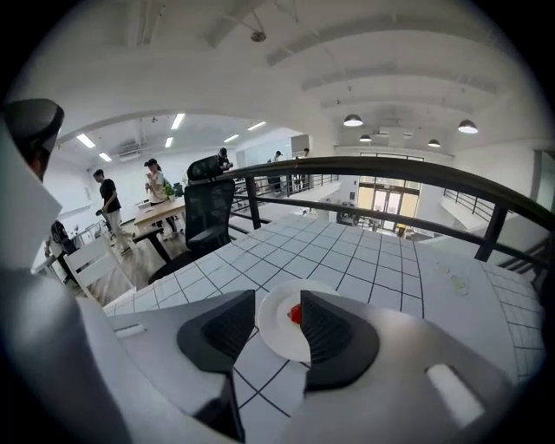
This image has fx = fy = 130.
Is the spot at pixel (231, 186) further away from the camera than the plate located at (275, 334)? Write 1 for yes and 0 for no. 1
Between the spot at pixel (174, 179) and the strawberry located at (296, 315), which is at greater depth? spot at pixel (174, 179)
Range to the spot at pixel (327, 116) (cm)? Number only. 427.3
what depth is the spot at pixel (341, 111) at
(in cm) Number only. 373.7
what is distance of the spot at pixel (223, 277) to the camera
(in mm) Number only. 293
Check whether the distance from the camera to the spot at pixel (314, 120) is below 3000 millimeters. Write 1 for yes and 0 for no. 0
